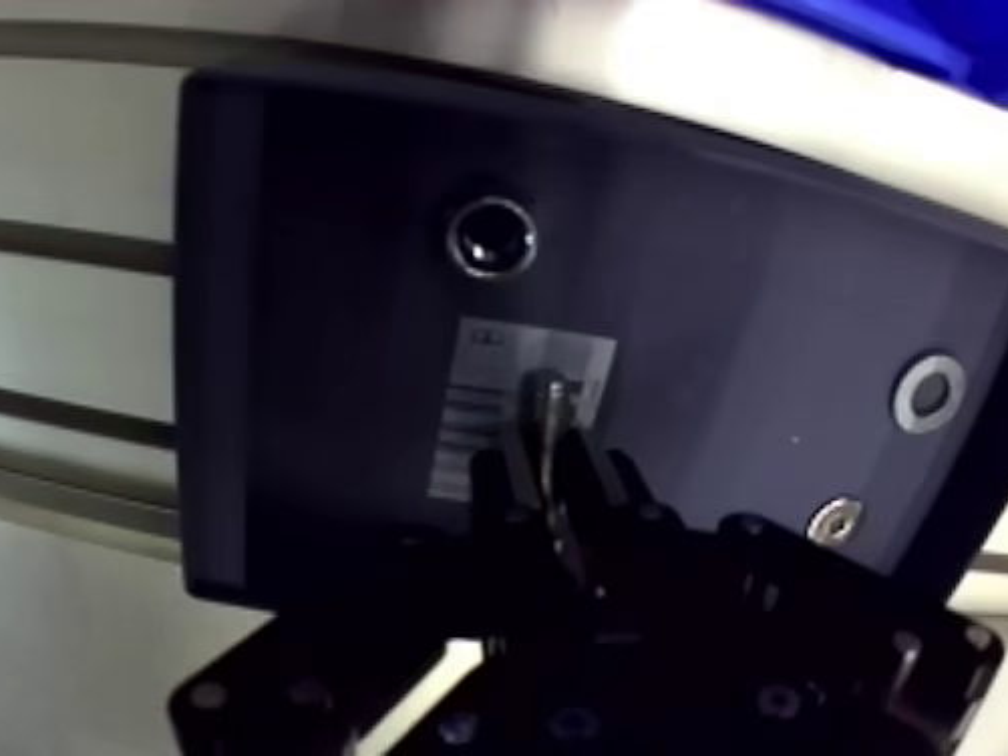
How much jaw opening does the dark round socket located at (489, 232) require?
0.7 inches

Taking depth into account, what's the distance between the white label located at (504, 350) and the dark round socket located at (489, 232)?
1.2 inches

